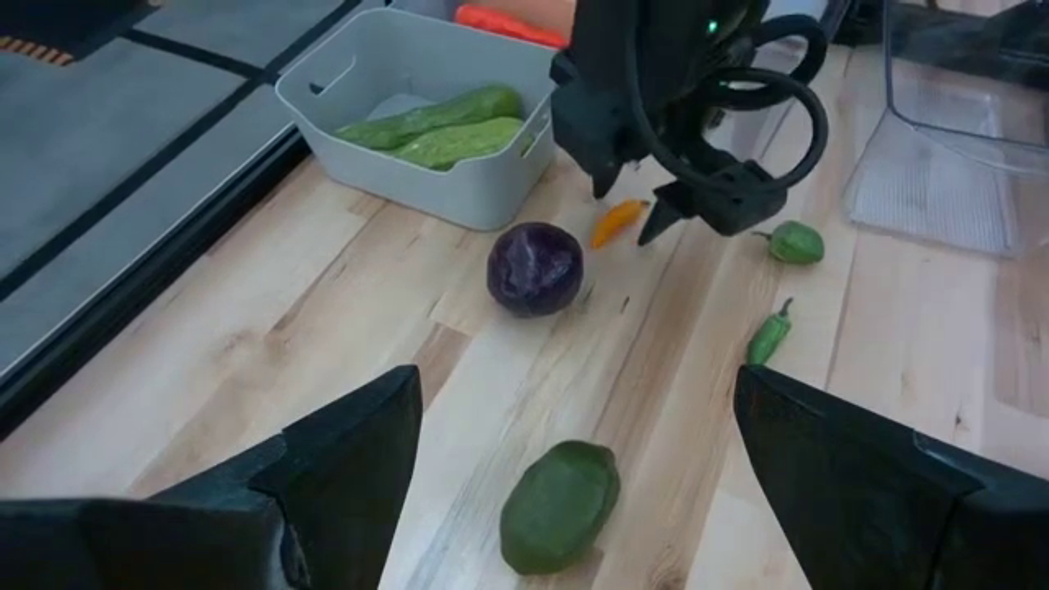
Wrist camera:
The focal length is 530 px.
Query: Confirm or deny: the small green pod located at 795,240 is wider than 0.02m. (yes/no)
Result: Yes
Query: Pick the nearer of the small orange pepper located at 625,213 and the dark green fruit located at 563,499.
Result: The dark green fruit
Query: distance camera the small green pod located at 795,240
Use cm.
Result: Roughly 37.6cm
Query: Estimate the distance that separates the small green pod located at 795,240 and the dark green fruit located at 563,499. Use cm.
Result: Roughly 25.0cm
